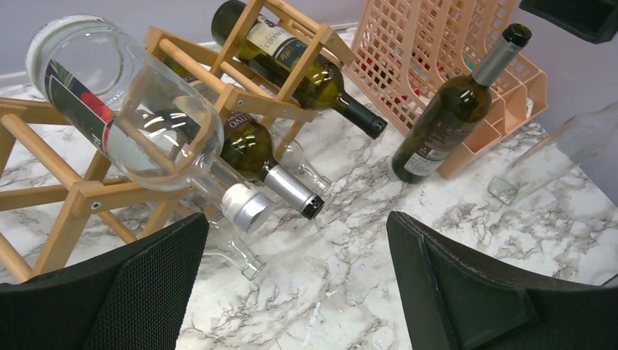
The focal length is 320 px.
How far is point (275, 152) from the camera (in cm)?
51.7
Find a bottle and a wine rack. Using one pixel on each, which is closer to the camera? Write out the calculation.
Bottle: at (460, 105), depth ≈ 41.5 cm
Wine rack: at (93, 195), depth ≈ 23.1 cm
Depths: 23.1 < 41.5
Answer: wine rack
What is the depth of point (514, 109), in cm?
66.7
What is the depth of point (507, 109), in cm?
67.5
